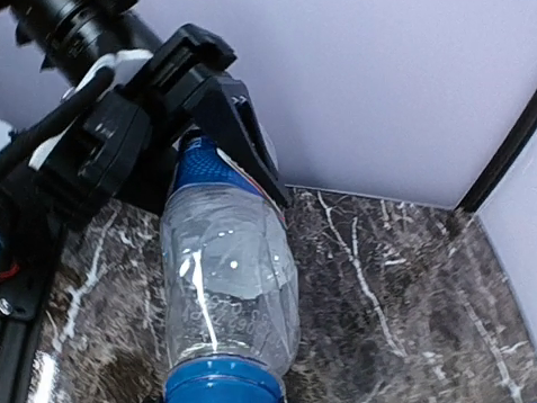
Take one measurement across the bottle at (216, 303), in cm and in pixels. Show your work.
True size: about 4.0 cm
Edges: (166, 304), (296, 303)
Size in pixels = sqrt((296 - 166)^2 + (304 - 303)^2) = 130 px
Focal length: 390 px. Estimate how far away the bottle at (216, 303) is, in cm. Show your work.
Distance from the camera = focal length * true size / size in pixels = 390 * 4.0 / 130 = 12.0 cm
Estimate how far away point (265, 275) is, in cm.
11.9
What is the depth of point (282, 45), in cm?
46.7
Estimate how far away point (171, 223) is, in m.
0.14
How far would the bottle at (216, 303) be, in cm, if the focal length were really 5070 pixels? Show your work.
Distance from the camera = focal length * true size / size in pixels = 5070 * 4.0 / 130 = 156.0 cm
